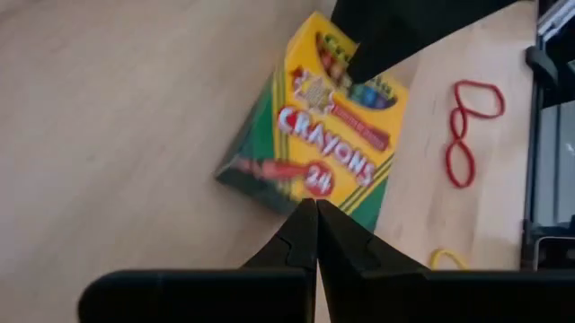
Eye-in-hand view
1. depth from camera for the yellow crayon box @ (314, 144)
Roughly is fine.
126 mm.
2. In the camera on the hand, the yellow crayon box @ (314, 144) is how much up or down from the gripper center line? Roughly is fine.
20 mm up.
